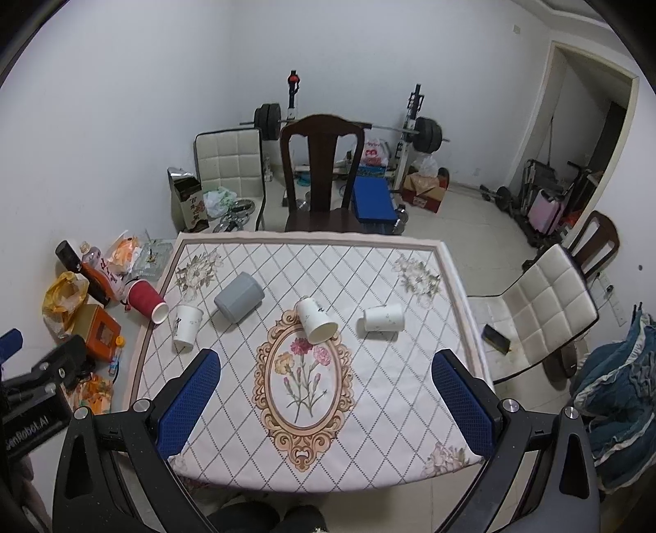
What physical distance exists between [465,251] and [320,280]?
1751 mm

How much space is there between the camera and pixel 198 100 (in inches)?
43.10

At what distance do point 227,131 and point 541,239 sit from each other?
10.079 feet

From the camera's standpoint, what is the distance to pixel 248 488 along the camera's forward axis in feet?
1.185

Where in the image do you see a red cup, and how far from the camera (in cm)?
[146, 301], 53.3 cm

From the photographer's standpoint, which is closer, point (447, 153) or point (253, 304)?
point (253, 304)

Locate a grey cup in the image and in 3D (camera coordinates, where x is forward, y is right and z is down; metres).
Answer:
(239, 297), at (0.561, -0.201, 0.045)

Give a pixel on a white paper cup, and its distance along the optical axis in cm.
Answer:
[187,324], 52.2 cm

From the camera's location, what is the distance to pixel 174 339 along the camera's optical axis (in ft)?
1.649

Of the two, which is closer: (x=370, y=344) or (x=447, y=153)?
(x=370, y=344)

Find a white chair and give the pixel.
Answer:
[545,312]

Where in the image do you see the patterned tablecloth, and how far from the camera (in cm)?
(369, 402), 49.7 cm

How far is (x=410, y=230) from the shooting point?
6.645 ft

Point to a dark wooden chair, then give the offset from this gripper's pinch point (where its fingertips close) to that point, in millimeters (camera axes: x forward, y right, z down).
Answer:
(322,172), offset (1133, -19, -598)

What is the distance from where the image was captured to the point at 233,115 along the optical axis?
5.655 ft

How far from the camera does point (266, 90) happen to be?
1.723m

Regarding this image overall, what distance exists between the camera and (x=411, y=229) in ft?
6.648

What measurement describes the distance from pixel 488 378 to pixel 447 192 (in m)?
2.540

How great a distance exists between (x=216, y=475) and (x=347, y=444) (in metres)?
0.287

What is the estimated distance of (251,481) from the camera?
1.208 ft

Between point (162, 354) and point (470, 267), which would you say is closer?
point (162, 354)

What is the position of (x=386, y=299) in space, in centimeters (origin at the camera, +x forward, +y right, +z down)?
(67.0, 16.5, 5.6)

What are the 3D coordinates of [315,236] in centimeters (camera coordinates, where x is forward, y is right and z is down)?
(79.9, -3.3, -13.2)
